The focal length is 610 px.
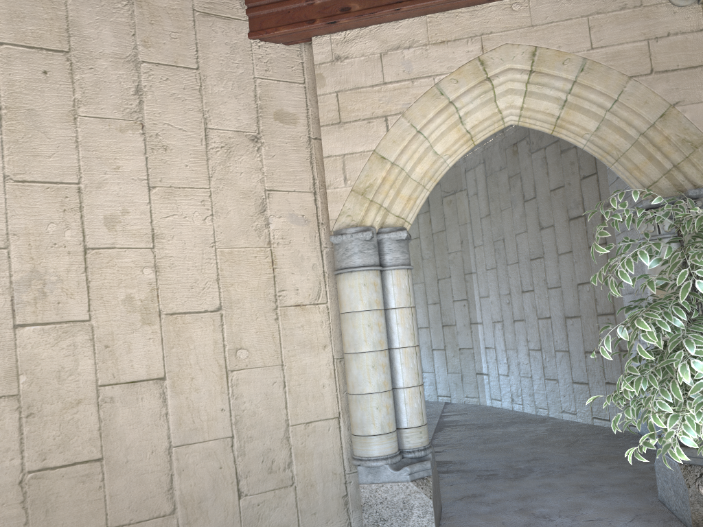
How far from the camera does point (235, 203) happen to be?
3408mm

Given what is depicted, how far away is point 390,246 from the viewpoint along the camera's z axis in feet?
11.7

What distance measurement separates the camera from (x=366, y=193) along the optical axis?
351 cm

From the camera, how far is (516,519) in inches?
139

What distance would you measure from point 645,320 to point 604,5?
2.10 m

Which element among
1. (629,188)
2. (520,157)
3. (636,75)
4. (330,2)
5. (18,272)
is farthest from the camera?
(520,157)

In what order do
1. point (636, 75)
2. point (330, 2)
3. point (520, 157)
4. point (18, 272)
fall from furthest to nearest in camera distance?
point (520, 157) → point (330, 2) → point (636, 75) → point (18, 272)

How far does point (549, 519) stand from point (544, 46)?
266cm

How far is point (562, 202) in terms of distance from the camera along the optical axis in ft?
20.7

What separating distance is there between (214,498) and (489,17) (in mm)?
3025

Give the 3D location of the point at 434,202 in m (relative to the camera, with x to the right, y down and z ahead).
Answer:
(1.21, -1.30, 8.81)

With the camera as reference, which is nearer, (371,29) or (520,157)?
(371,29)

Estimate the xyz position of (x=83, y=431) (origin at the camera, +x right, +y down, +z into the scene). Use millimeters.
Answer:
(-1278, 668, 2899)

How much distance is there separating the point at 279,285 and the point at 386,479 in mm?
1241

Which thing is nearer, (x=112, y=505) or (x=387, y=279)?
(x=112, y=505)

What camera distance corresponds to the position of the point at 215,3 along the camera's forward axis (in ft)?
11.4

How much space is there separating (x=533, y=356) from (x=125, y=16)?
18.0 feet

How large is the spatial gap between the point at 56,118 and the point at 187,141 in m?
0.64

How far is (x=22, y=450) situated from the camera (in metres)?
2.77

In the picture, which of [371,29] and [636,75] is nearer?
[636,75]

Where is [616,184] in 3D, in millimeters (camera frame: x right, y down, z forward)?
(2342, -952, 5381)

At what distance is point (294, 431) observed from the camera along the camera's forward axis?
3.45 m

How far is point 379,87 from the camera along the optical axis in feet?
11.5
